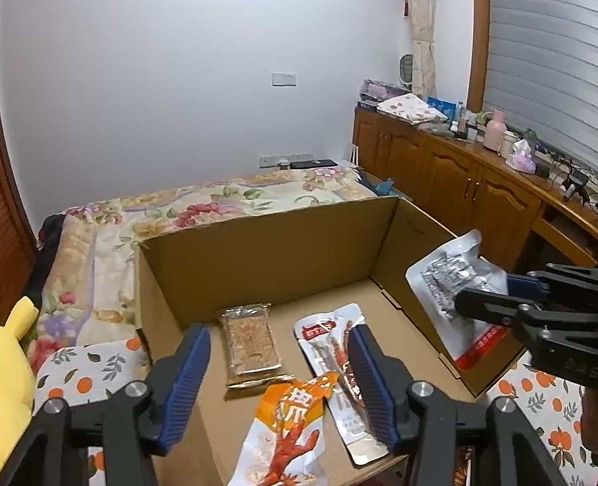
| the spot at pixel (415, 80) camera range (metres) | 1.76 |
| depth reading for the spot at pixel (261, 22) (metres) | 1.53 |
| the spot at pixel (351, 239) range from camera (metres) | 0.36 |
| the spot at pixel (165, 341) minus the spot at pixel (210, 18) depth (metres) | -1.17 |
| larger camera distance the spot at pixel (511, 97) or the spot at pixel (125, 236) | spot at pixel (511, 97) |
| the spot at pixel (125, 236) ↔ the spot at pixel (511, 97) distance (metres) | 2.16 |
